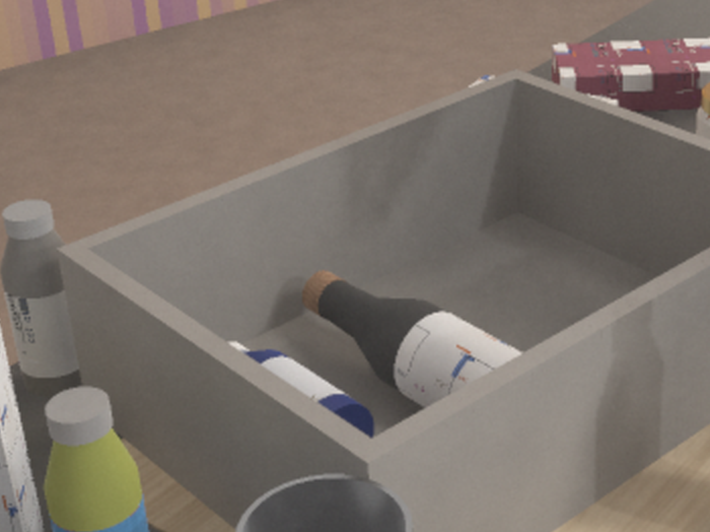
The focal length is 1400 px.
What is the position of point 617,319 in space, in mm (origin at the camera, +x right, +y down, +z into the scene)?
(145, 30, 769)

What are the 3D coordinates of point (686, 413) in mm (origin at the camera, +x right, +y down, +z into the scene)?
(204, 91, 853)

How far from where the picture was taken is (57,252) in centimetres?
88.4

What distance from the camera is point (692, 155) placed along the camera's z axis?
0.959m

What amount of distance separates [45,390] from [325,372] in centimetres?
18.6

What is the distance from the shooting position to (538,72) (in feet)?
4.600

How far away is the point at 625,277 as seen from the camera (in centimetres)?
103.4

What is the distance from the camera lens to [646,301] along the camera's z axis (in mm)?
783

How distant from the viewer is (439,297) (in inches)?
40.43

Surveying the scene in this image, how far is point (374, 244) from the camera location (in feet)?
3.414

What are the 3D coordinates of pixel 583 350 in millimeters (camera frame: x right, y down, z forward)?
(124, 46, 758)

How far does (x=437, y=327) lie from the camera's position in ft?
2.888

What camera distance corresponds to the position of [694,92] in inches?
50.86
